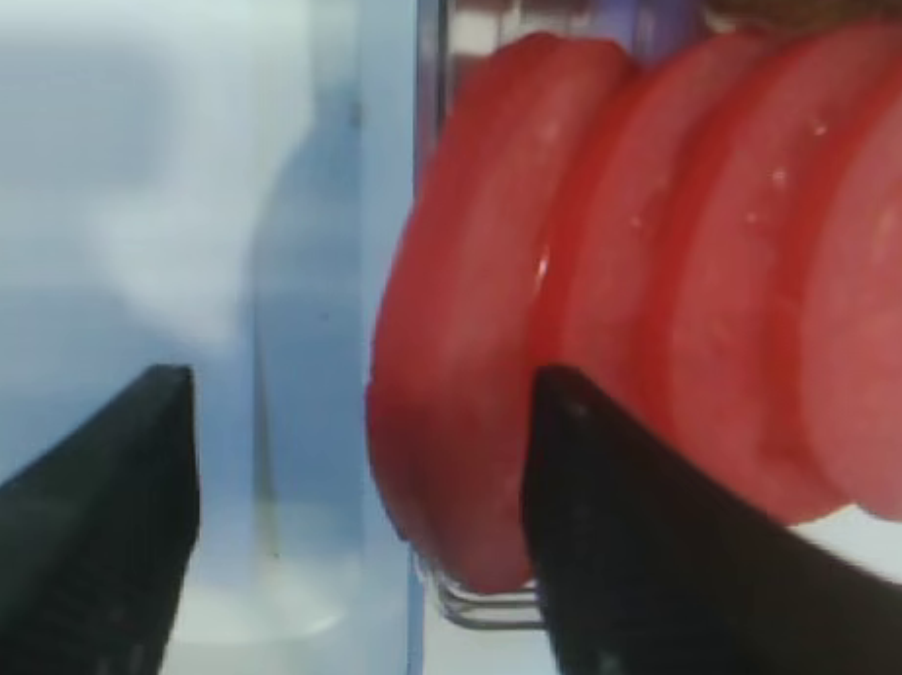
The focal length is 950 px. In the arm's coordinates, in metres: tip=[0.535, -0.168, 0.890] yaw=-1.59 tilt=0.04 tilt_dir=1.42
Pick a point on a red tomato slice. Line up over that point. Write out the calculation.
Red tomato slice: pixel (449, 384)
Spot straight below the gripper: (361, 437)
Gap right in the picture: about 0.010 m
Gap up in the picture: about 0.011 m
Picture right, in the arm's axes = (cos(yaw), sin(yaw)) = (cos(-1.59), sin(-1.59)) = (-0.019, -1.000)
Picture up, in the arm's axes = (-sin(yaw), cos(yaw)) = (1.000, -0.019)
Move = gap right * picture right + gap up * picture up = 0.010 * (-0.019, -1.000) + 0.011 * (1.000, -0.019) = (0.011, -0.010) m
New position = tip + move = (0.535, -0.168) + (0.011, -0.010) = (0.546, -0.178) m
Length of the move = sqrt(0.011^2 + (-0.010)^2) = 0.015 m
Already lined up (within 0.02 m)? 0.015 < 0.02, so yes
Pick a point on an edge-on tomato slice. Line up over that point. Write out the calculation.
Edge-on tomato slice: pixel (879, 319)
Spot straight below the gripper: (361, 437)
Gap right in the picture: about 0.076 m
Gap up in the picture: about 0.005 m
Picture right, in the arm's axes = (cos(yaw), sin(yaw)) = (cos(-1.59), sin(-1.59)) = (-0.019, -1.000)
Picture up, in the arm's axes = (-sin(yaw), cos(yaw)) = (1.000, -0.019)
Move = gap right * picture right + gap up * picture up = 0.076 * (-0.019, -1.000) + 0.005 * (1.000, -0.019) = (0.004, -0.076) m
New position = tip + move = (0.535, -0.168) + (0.004, -0.076) = (0.539, -0.244) m
Length of the move = sqrt(0.004^2 + (-0.076)^2) = 0.076 m
Already lined up (within 0.02 m)? 0.076 >= 0.02, so no
